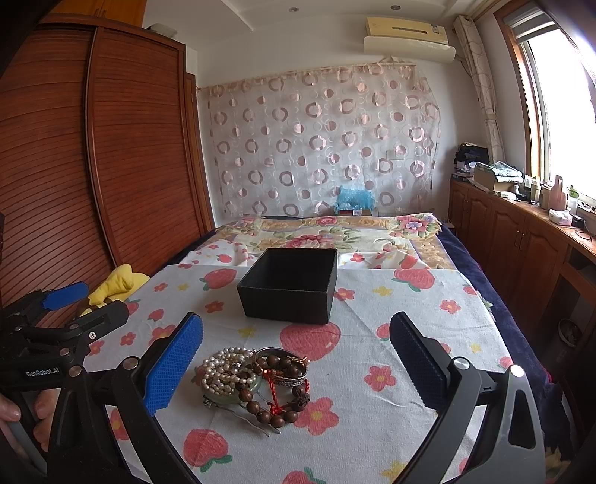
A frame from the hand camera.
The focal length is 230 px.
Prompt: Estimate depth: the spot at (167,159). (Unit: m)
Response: 1.073 m.

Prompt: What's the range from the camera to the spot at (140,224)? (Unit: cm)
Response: The camera is 92.2 cm from the spot at (140,224).

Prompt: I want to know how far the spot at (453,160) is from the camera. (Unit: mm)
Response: Roughly 1703 mm.

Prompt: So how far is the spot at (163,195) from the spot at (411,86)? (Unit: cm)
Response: roughly 218.3 cm

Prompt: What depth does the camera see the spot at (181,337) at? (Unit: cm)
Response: Close to 8.6 cm.

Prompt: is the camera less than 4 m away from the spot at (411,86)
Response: yes

